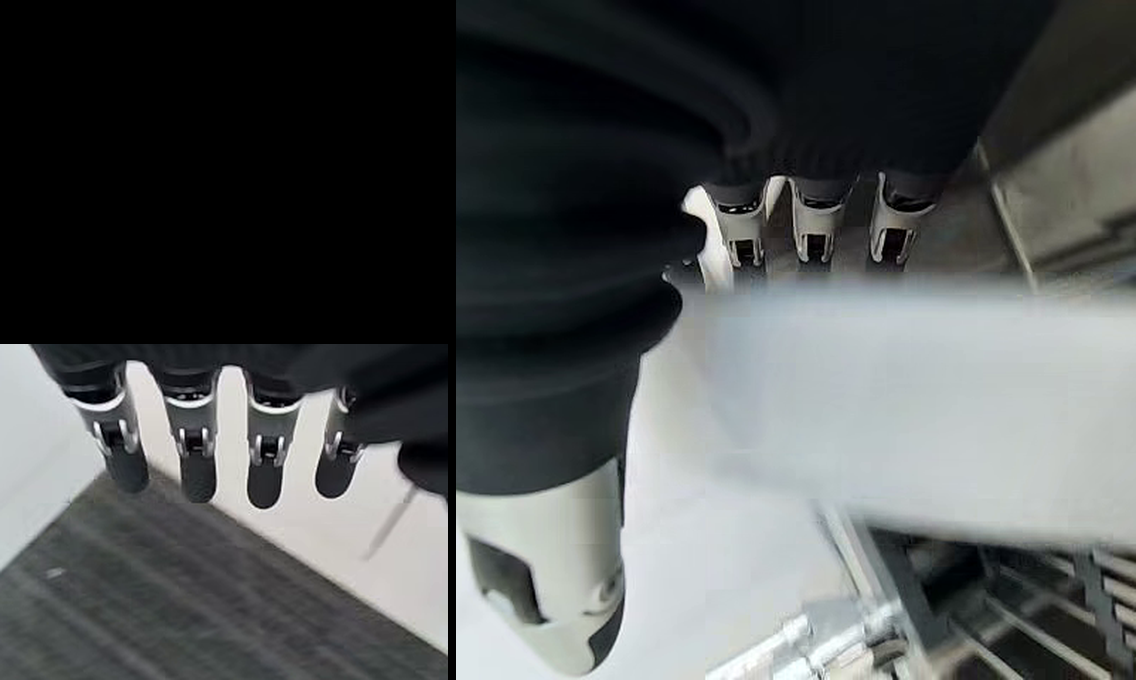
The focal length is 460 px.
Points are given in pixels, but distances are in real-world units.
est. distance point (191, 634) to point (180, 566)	0.110 m
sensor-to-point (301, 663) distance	0.627 m
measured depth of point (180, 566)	0.712 m
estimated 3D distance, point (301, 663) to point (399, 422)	0.599 m
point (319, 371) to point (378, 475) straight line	0.429 m
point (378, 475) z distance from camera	0.482 m
